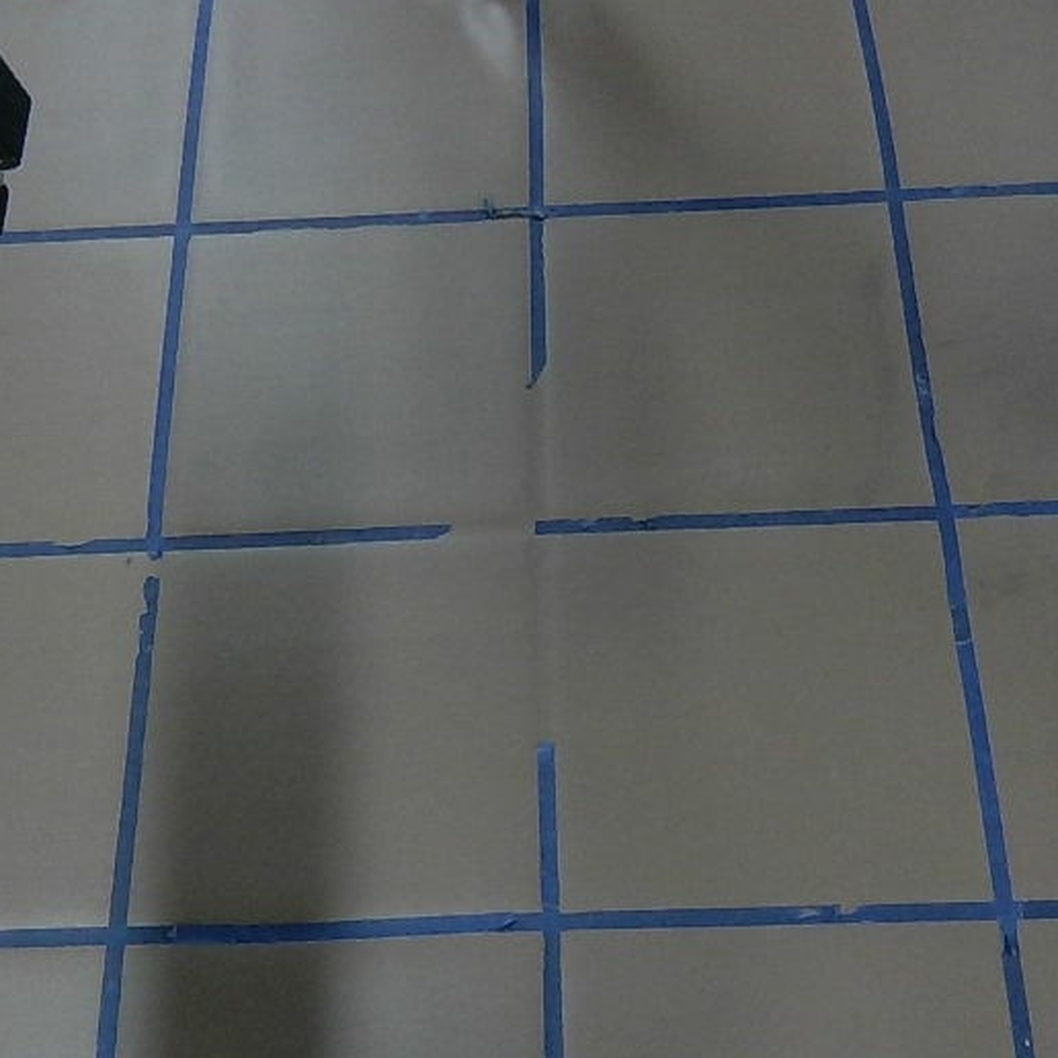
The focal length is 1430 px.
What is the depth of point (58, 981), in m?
0.79
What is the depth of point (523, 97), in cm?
102.9
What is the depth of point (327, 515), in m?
0.90
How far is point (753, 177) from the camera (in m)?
0.98
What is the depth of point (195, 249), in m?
0.99
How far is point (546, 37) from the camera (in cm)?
104.1
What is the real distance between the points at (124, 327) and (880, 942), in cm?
61.2
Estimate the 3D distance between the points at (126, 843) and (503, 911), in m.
0.22
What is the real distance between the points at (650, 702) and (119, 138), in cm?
56.7
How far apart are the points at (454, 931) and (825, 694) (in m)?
0.25
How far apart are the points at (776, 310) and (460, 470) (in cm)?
23.5
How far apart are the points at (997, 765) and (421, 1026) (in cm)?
35.1
